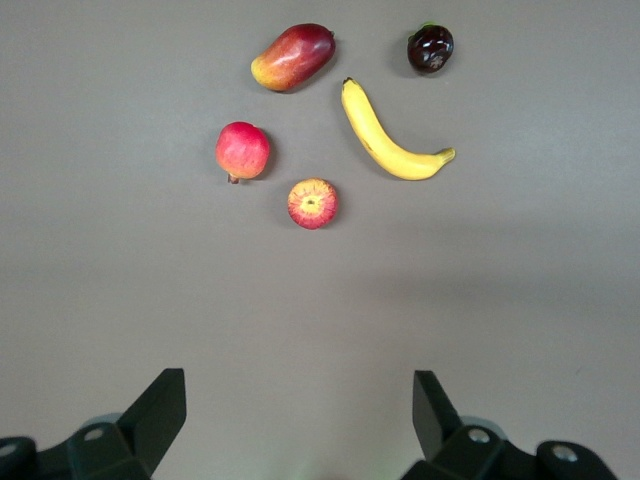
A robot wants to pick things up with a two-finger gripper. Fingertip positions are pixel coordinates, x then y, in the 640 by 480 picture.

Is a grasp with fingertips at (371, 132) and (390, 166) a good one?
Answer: No

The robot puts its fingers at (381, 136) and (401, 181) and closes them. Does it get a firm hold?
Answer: No

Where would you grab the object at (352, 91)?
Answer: [[369, 167], [393, 131]]

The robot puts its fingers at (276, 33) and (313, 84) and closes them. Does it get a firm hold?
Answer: Yes

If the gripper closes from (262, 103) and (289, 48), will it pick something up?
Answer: No

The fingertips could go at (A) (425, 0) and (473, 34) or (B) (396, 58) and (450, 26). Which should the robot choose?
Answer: B

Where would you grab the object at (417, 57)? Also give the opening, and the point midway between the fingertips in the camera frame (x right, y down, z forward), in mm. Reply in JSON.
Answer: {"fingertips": [[402, 35], [450, 68]], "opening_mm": 81, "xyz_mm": [144, -269, 538]}

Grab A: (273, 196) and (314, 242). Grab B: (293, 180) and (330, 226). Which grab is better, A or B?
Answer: B

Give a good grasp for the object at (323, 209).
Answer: [[293, 179], [333, 225]]

